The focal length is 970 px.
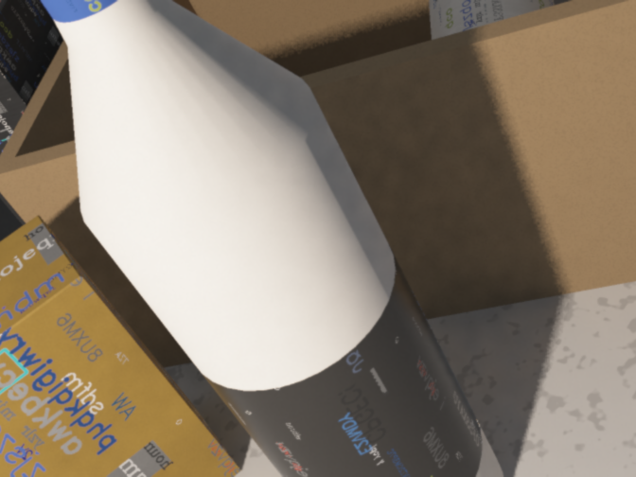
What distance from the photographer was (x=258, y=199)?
0.297 m

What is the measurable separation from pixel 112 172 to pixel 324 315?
0.086 meters

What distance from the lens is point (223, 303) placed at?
31.6 cm

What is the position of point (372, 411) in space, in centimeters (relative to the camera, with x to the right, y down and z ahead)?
(2.0, 6.5, 36.2)

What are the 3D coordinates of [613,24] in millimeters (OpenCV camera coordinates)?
(126, -91, 408)

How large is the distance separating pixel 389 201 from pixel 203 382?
18.0 cm

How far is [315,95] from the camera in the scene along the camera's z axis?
17.85 inches

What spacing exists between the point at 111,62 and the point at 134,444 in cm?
25.5

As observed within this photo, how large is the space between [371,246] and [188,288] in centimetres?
6.9

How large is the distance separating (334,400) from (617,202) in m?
0.205

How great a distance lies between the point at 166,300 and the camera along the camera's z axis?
323 millimetres

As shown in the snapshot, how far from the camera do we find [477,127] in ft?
1.492

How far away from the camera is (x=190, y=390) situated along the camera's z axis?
593mm

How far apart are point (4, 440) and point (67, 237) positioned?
0.133 meters

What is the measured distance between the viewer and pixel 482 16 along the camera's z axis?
0.511m

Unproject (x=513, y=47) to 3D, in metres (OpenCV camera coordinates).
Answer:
(0.086, -0.084, 0.422)

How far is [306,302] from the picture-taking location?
323 millimetres

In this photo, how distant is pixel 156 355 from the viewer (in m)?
0.609
